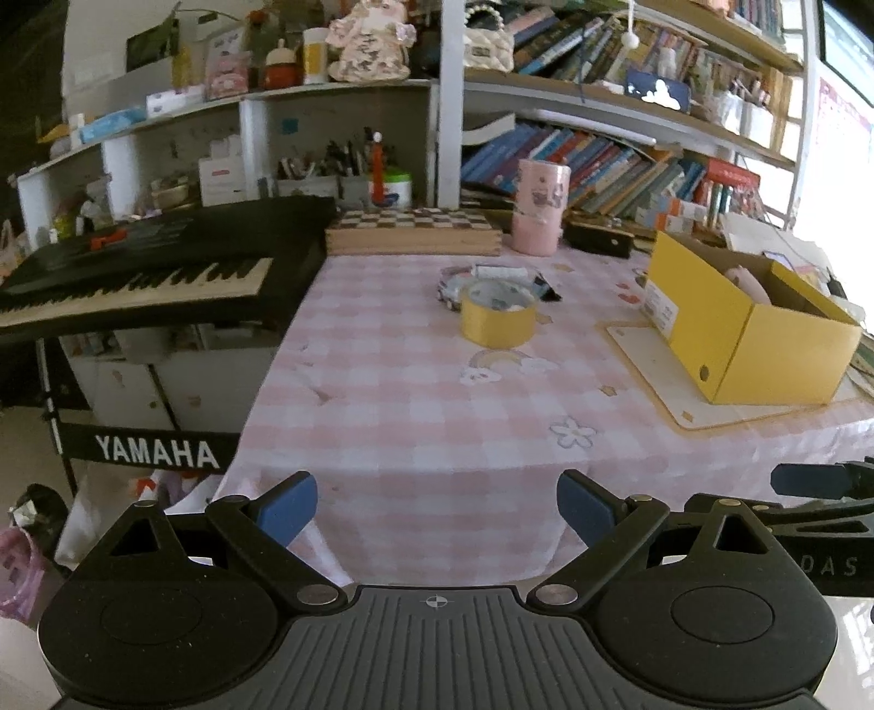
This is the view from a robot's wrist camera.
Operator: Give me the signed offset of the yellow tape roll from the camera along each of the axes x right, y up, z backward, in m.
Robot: [0.058, 0.063, -0.394]
